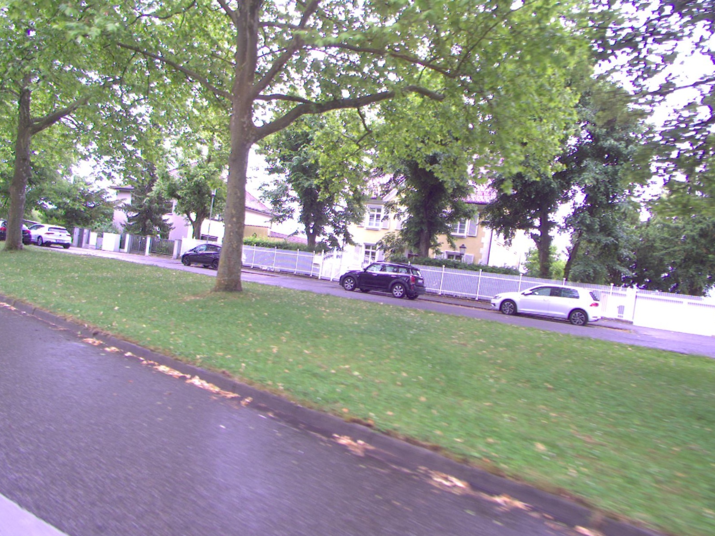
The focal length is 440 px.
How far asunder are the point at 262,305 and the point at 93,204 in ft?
144

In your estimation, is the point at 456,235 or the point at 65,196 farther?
the point at 65,196

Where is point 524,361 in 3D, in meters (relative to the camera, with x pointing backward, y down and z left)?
(-7.16, 1.49, -2.78)

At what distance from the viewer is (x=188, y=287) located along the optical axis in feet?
42.4

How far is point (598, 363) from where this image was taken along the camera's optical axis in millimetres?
7438

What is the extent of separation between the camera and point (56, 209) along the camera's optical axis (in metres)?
44.9

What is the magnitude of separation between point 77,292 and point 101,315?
3242 millimetres

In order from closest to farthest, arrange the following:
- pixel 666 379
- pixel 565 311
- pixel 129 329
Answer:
pixel 666 379 → pixel 129 329 → pixel 565 311

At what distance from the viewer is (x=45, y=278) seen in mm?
13420

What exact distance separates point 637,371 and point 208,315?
7.95 m

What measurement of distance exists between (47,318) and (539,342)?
9642mm

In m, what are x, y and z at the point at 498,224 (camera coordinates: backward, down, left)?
(-25.63, -2.47, -8.34)

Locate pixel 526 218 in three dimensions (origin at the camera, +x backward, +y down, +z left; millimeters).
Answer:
(-25940, -2850, -10124)

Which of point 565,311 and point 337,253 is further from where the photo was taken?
point 337,253

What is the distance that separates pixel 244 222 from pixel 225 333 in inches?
187

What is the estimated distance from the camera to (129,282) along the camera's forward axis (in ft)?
44.6

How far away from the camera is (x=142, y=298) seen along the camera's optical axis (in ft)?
35.4

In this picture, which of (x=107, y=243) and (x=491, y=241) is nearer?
(x=491, y=241)

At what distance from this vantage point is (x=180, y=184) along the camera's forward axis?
3367cm

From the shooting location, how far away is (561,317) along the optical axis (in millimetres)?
16712

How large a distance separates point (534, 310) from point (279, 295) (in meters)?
10.2

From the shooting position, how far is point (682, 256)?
2356cm

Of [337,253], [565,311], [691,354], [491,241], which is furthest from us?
[491,241]
